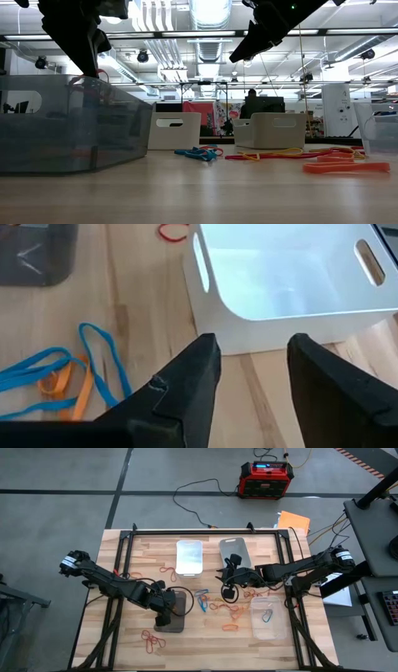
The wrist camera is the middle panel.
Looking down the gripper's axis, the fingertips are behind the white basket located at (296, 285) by 27.0 centimeters.
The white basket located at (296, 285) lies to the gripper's right.
